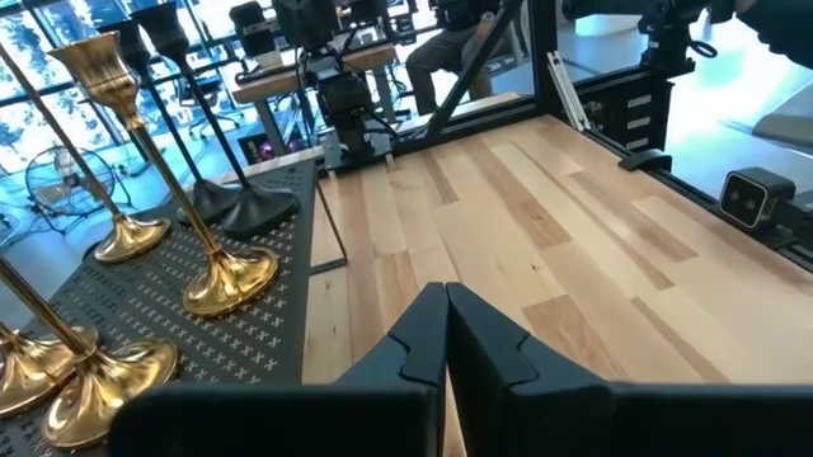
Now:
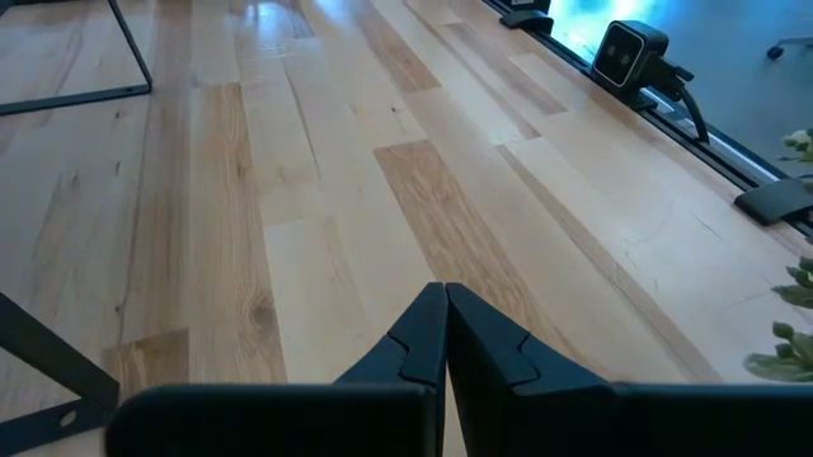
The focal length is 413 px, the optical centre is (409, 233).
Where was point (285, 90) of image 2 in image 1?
[443, 255]
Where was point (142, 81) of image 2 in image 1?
[340, 255]
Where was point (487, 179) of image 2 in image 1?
[626, 334]
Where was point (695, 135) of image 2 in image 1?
out of view
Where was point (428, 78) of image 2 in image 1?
[560, 232]
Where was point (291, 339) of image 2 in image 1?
out of view
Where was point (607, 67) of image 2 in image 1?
[734, 210]
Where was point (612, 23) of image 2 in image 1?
[730, 173]
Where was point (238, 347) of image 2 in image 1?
out of view
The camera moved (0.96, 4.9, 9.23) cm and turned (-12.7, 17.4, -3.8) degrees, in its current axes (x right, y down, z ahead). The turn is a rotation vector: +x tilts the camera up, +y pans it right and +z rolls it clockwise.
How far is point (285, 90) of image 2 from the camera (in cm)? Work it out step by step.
In image 1: (443, 255)
Lens distortion: small
With the camera's turn undone = (443, 255) rotated by (12.7, -17.4, 3.8) degrees = (317, 160)
Disparity in y = 160 - 90 = 70 px
Pixels from centre = 160 - 233 = -73 px
Depth = (focal length * move down - pixels from centre * move ahead) / disparity = (413 * 4.9 - (-73) * 9.23) / 70 = (2023.7 - (-673.79)) / 70 = 2697.49 / 70 = 38.5 cm
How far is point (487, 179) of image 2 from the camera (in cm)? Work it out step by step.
In image 1: (626, 334)
Lens distortion: small
With the camera's turn undone = (626, 334) rotated by (12.7, -17.4, 3.8) degrees = (477, 243)
Disparity in y = 243 - 179 = 64 px
Pixels from centre = 243 - 233 = 10 px
Depth = (focal length * move down - pixels from centre * move ahead) / disparity = (413 * 4.9 - 10 * 9.23) / 64 = (2023.7 - 92.3) / 64 = 1931.4 / 64 = 30.2 cm
